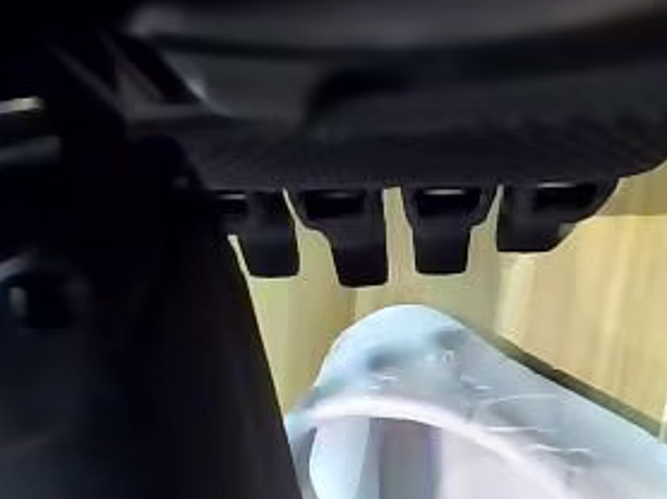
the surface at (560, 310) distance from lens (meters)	0.177
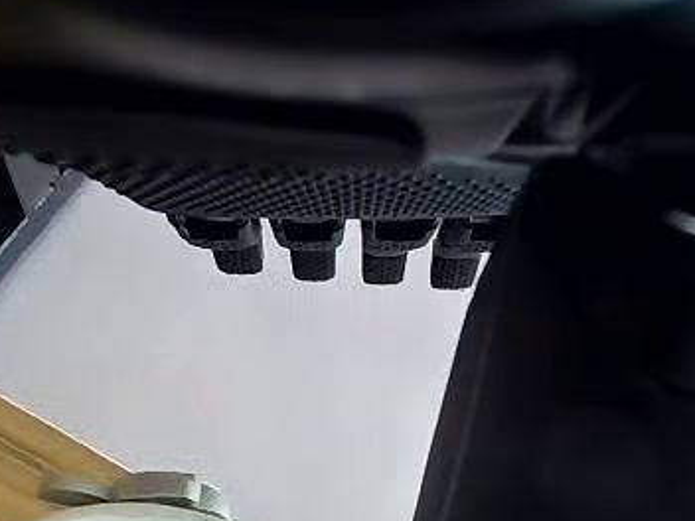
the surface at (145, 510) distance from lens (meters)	0.108
